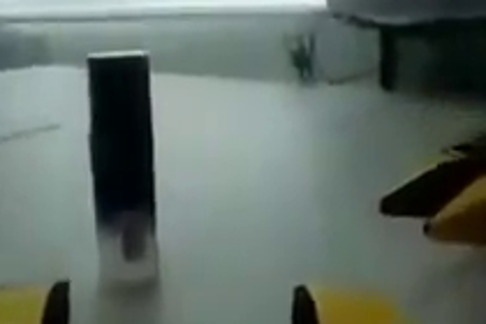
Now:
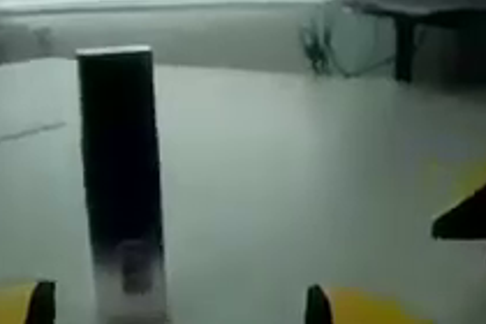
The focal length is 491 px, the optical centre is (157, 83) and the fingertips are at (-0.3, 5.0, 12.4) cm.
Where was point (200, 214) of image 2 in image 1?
[189, 206]
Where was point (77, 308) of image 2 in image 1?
[82, 287]
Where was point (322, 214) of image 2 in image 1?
[306, 210]
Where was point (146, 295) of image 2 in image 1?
[143, 263]
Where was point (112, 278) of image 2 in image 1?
[112, 247]
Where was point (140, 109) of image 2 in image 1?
[139, 110]
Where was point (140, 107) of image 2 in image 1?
[139, 108]
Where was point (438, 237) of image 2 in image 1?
[387, 214]
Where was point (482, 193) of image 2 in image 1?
[425, 176]
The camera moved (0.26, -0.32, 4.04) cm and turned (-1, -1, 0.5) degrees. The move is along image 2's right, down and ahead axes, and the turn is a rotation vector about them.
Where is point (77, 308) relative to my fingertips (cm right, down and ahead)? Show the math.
Same point in image 1: (82, 287)
Lens distortion: too large to triangulate
Depth ≈ 21.8 cm
Right of the camera ≈ -3.9 cm
Down from the camera ≈ 10.9 cm
From the fingertips = (right, down, depth) − fingertips = (-3.9, 10.9, 21.8) − (-0.3, 5.0, 12.4) = (-3.6, 5.9, 9.4) cm
Between the fingers? no
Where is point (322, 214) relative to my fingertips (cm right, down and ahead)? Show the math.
Same point in image 1: (306, 210)
Lens distortion: too large to triangulate
Depth ≈ 30.8 cm
Right of the camera ≈ 11.1 cm
Down from the camera ≈ 8.7 cm
From the fingertips = (right, down, depth) − fingertips = (11.1, 8.7, 30.8) − (-0.3, 5.0, 12.4) = (11.4, 3.7, 18.4) cm
Between the fingers? no
